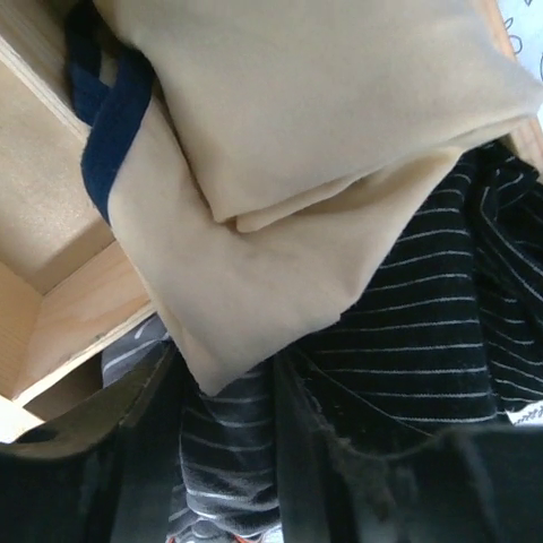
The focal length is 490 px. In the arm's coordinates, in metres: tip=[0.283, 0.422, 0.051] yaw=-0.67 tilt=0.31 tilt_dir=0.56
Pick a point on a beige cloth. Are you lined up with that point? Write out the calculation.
Beige cloth: at (333, 96)
Spot straight below the gripper: (223, 337)
Gap right in the picture ≈ 0.015 m
Gap up in the picture ≈ 0.079 m
Picture right, in the arm's axes = (cos(yaw), sin(yaw)) = (cos(-0.67), sin(-0.67)) = (0.784, -0.621)
Picture up, in the arm's axes = (-sin(yaw), cos(yaw)) = (0.621, 0.784)
Move = gap right × picture right + gap up × picture up = 0.015 × (0.784, -0.621) + 0.079 × (0.621, 0.784) = (0.061, 0.053) m
Goal = tip + move = (0.283, 0.422) + (0.061, 0.053) = (0.344, 0.475) m
Distance to move = √(0.061² + 0.053²) = 0.081 m
Lined up (within 0.02 m)? 0.081 ≥ 0.02, so no
